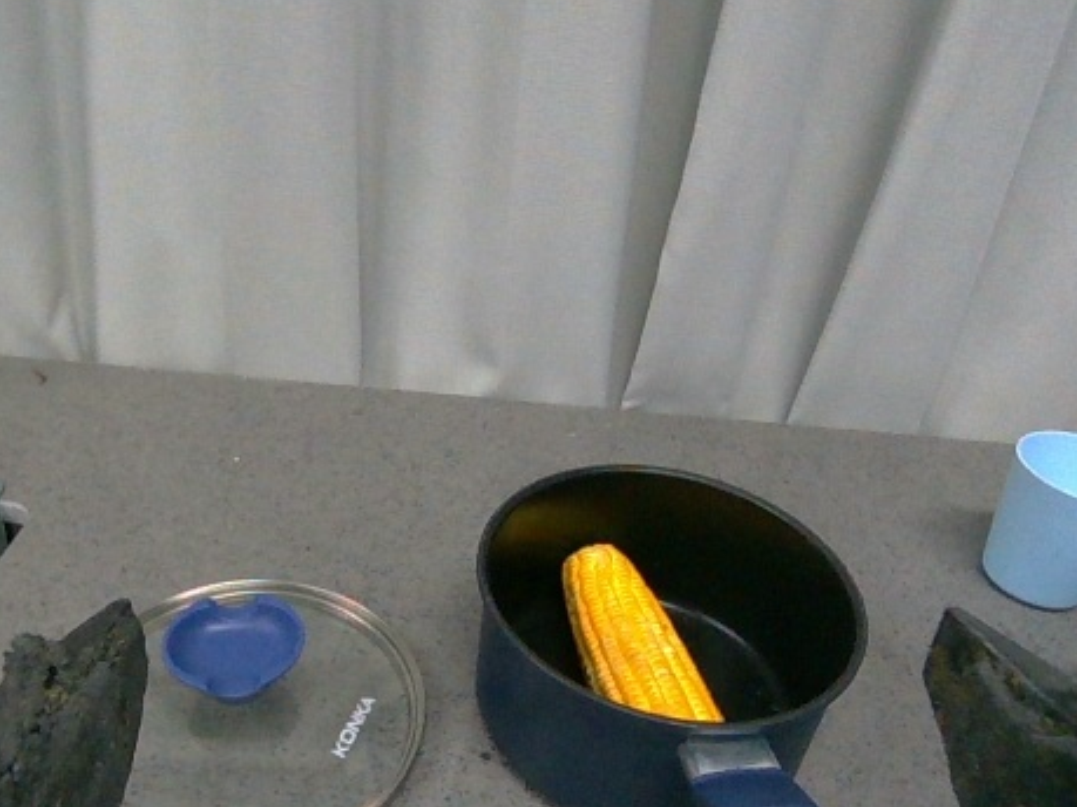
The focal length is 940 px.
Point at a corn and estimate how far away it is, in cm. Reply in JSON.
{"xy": [639, 662], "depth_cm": 39.9}
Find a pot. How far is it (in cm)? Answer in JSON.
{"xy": [763, 604], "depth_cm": 48.1}
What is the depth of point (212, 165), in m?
0.638
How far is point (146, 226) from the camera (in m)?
0.666
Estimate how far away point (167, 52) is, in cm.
59.5
